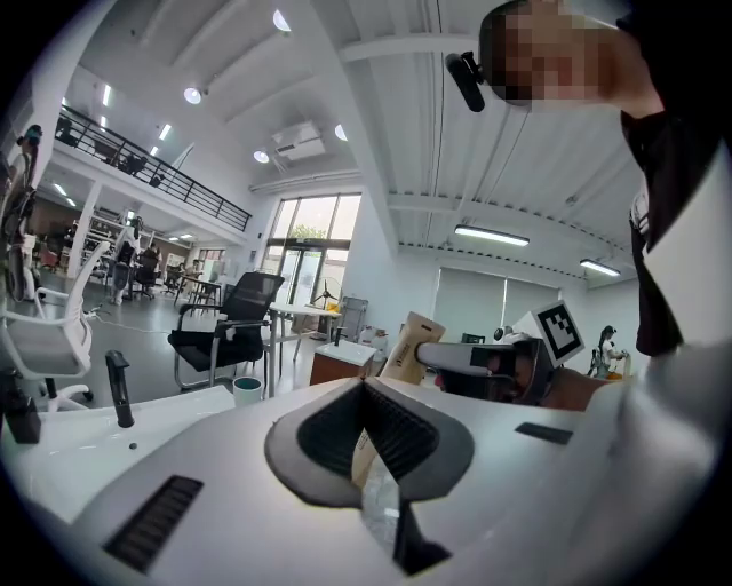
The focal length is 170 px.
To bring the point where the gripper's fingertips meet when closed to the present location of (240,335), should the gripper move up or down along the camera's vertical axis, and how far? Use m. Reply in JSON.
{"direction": "down", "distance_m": 0.244}

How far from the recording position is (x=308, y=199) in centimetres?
547.0

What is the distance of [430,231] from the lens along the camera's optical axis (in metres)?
3.17

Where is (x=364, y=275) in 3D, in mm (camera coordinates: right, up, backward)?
(17, 445, -4264)

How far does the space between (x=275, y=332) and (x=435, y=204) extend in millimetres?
2414

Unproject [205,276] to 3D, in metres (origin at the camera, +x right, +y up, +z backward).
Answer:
(-5.046, 0.536, -4.375)

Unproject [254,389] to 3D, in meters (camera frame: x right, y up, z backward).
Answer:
(-0.291, -0.258, -0.382)

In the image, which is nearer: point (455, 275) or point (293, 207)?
point (455, 275)

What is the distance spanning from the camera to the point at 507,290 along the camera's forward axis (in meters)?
3.36

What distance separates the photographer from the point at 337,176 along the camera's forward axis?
4.57m

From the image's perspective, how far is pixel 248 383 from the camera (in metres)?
0.41

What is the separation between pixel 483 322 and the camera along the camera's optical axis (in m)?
3.44

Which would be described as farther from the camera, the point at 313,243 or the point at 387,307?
the point at 313,243

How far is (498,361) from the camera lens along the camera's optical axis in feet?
0.47

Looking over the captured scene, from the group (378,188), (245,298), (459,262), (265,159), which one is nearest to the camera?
(245,298)

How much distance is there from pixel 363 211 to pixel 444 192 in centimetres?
289.3

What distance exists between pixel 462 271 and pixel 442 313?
1093mm

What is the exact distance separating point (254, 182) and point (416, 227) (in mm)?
6145

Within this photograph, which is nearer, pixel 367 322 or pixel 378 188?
pixel 378 188

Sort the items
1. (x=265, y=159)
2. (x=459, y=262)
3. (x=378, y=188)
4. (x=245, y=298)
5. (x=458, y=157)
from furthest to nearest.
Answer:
(x=265, y=159) → (x=459, y=262) → (x=378, y=188) → (x=458, y=157) → (x=245, y=298)

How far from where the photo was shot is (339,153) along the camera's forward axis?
168.91 inches

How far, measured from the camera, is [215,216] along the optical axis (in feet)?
14.07

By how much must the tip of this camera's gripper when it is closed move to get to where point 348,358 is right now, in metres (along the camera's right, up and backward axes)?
(-0.126, -0.455, -1.176)

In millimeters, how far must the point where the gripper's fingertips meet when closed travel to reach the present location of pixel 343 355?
1328

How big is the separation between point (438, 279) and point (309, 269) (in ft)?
11.86

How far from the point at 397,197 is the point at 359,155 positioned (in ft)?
3.23

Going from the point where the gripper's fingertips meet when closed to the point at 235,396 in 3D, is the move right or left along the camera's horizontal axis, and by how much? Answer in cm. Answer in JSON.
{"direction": "left", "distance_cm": 35.3}
